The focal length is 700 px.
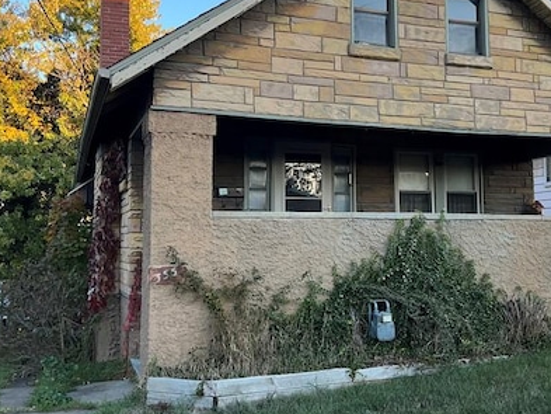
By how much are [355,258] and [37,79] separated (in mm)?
22163

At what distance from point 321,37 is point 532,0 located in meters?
3.25

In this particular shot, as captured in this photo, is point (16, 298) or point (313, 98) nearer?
point (313, 98)

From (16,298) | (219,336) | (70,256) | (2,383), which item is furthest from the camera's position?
(70,256)

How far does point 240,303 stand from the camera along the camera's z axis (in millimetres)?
8254

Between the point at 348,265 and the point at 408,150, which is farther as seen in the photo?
the point at 408,150

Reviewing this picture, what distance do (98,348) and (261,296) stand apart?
14.2 feet

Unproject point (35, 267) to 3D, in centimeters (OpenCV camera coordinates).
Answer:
(-418, 104, 1269)

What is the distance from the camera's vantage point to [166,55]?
787 centimetres

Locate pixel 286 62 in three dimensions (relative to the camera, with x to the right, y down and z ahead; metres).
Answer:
(0.14, -1.82, 8.70)

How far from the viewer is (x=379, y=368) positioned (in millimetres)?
7838

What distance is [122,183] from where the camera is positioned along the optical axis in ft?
37.4

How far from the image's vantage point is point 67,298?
11.9 m

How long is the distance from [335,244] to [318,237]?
9.8 inches

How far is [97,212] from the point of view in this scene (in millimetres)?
12495

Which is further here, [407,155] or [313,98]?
[407,155]

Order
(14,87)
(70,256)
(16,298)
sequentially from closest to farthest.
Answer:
(16,298) → (70,256) → (14,87)

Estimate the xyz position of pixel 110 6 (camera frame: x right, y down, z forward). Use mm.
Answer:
(-2586, -3148, 11005)

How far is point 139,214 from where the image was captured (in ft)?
33.0

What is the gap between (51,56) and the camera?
28049mm

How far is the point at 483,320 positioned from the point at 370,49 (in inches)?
150

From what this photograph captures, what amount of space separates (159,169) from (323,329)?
2689mm

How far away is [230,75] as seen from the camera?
8.46 m
